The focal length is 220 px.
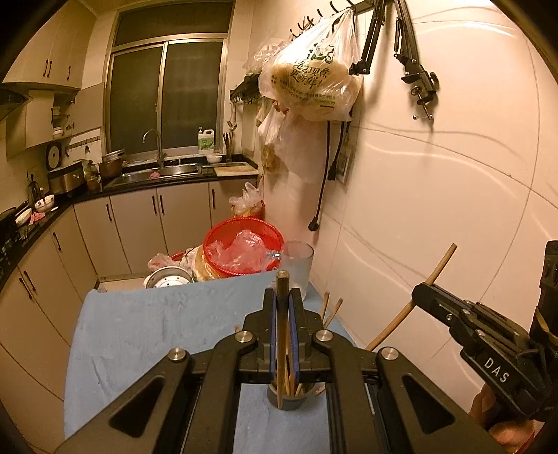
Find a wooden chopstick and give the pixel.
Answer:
[281,335]

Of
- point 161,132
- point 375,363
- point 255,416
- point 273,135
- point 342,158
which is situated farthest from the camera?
point 161,132

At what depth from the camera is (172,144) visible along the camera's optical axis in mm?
1623

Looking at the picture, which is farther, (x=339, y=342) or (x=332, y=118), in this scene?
(x=332, y=118)

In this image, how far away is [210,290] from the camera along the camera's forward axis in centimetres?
55.1

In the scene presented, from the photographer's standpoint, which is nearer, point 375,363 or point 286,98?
point 375,363

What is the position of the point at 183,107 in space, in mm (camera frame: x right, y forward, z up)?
(-840, 1499, 1173)

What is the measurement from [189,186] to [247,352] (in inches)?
55.02

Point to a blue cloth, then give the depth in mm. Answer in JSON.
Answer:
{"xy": [157, 325], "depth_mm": 422}

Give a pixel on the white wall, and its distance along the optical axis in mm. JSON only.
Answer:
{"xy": [436, 196], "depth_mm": 314}

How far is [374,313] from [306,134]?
1.827 feet

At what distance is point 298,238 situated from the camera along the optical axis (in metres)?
0.931

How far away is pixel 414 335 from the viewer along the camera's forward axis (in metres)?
0.377

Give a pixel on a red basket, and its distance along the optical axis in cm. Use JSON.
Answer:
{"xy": [244, 250], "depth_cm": 79.5}

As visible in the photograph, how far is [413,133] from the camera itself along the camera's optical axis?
1.083 ft

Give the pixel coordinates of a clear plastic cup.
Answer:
(298, 262)

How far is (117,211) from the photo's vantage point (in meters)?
1.161

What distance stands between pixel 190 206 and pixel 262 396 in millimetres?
1295

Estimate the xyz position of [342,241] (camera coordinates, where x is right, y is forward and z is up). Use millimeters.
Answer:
(197, 630, -9)

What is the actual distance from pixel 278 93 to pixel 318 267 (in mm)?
604

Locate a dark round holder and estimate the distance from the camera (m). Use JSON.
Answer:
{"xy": [291, 400], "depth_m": 0.259}

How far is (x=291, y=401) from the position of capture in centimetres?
26.3

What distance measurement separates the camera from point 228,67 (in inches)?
53.45
